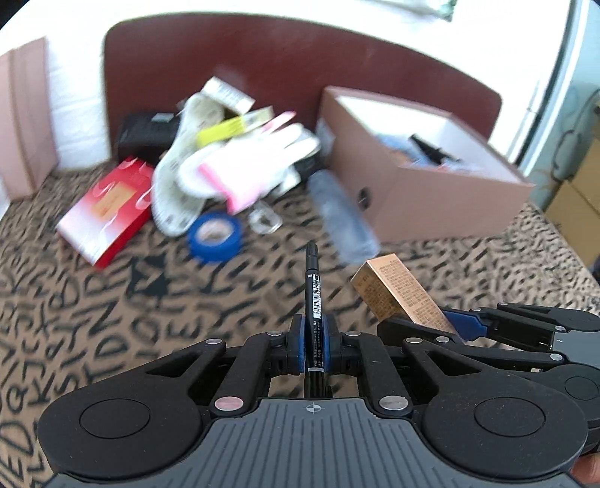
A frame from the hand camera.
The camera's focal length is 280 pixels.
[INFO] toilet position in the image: not in the image
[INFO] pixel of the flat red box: (109, 207)
